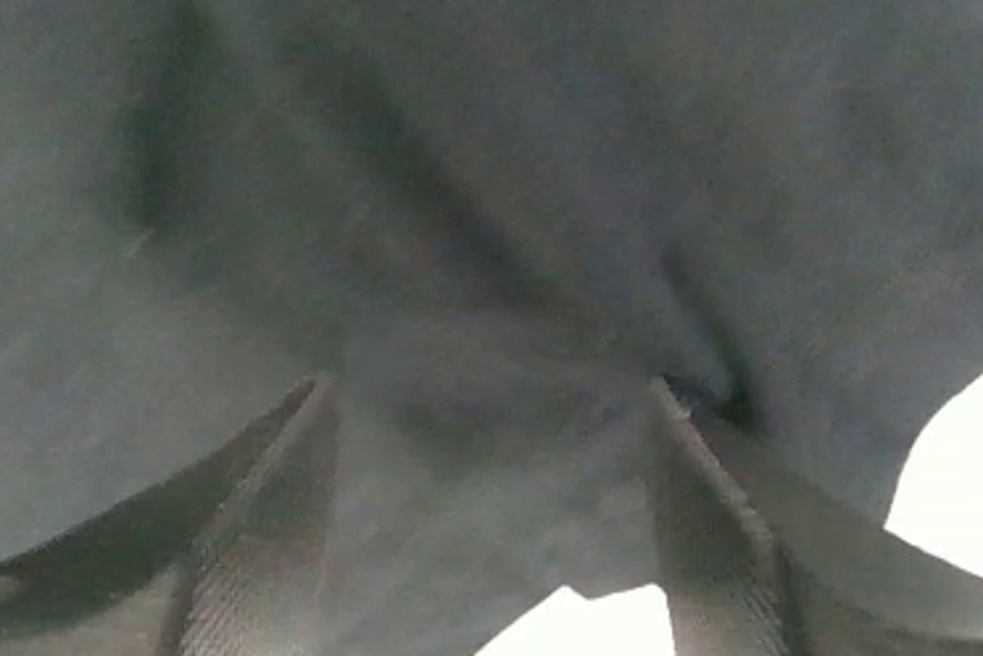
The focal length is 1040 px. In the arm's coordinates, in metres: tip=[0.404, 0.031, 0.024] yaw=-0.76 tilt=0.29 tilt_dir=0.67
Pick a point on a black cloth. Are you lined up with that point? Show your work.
Black cloth: pixel (191, 14)
Spot straight below the gripper: (488, 364)
Offset right in the image ≈ -0.035 m
Offset up in the image ≈ 0.053 m
Image right, in the arm's axes = (cos(yaw), sin(yaw)) = (cos(-0.76), sin(-0.76)) = (0.725, -0.689)
Image up, in the arm's axes = (-sin(yaw), cos(yaw)) = (0.689, 0.725)
Move = offset right × image right + offset up × image up = -0.035 × (0.725, -0.689) + 0.053 × (0.689, 0.725) = (0.011, 0.063) m
New position = tip + move = (0.404, 0.031) + (0.011, 0.063) = (0.415, 0.094) m
Distance to move = √(0.011² + 0.063²) = 0.064 m
Lined up (within 0.02 m)? 0.064 ≥ 0.02, so no
